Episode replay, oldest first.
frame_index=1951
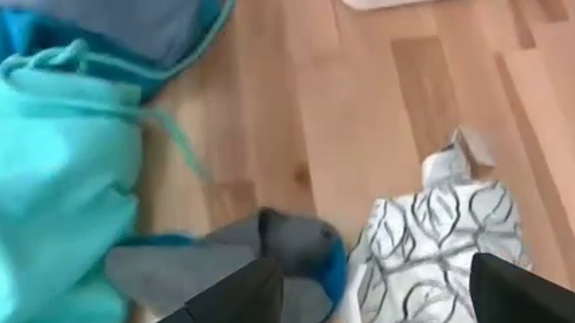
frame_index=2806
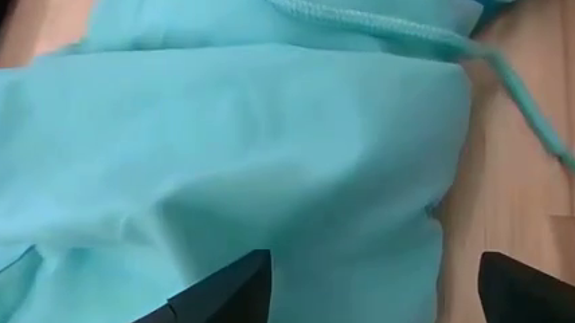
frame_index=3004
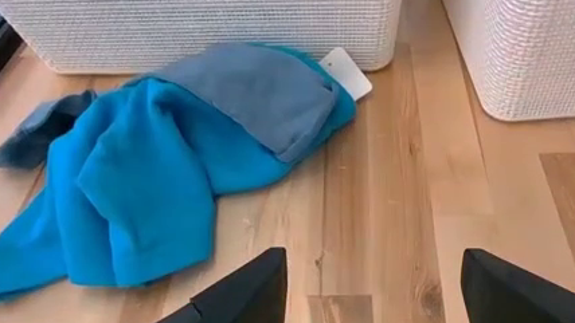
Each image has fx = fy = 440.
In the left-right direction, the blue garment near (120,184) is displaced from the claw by 15 cm to the left.
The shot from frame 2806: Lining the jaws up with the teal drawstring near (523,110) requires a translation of 7 cm to the right and 3 cm up.
